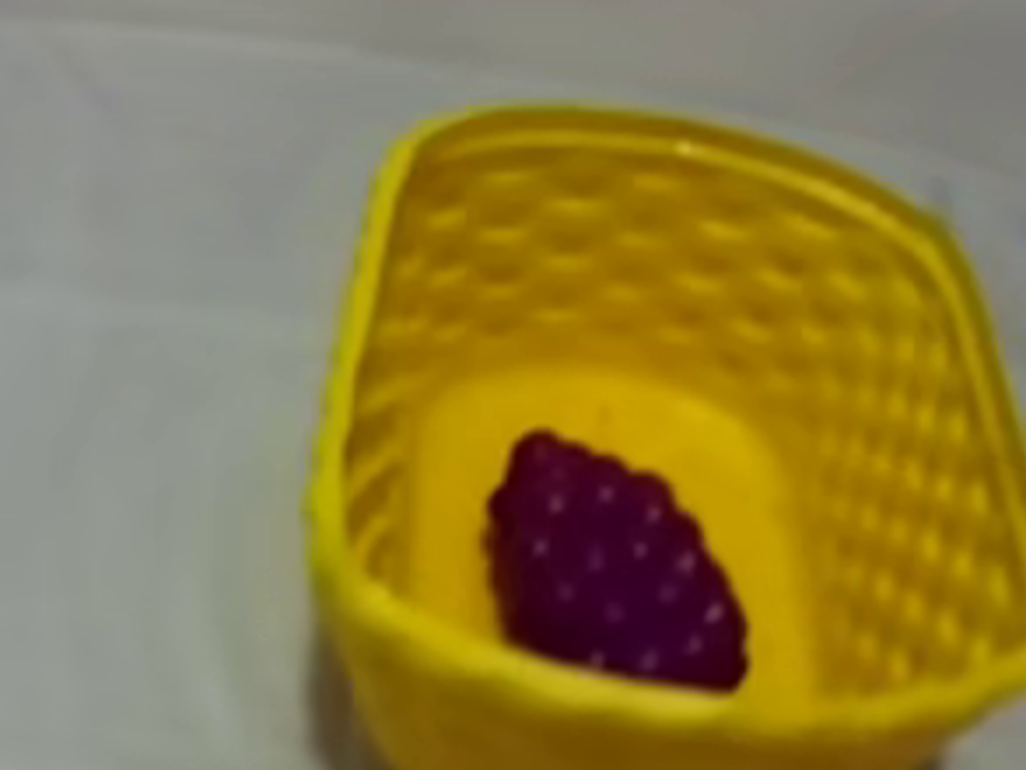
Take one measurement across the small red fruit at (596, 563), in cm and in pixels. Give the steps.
Real span ≈ 8.1 cm
Opposite edges: (490, 522), (744, 621)
Apparent span = sqrt((744 - 490)^2 + (621 - 522)^2) = 273 px
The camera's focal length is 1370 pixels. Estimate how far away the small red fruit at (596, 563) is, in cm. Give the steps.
Depth = focal length * real span / apparent span = 1370 * 8.1 / 273 = 40.6 cm
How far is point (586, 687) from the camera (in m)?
0.263
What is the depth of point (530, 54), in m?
0.605
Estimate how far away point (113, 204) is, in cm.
49.4
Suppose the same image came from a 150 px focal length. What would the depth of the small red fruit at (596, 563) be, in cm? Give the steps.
Depth = focal length * real span / apparent span = 150 * 8.1 / 273 = 4.5 cm
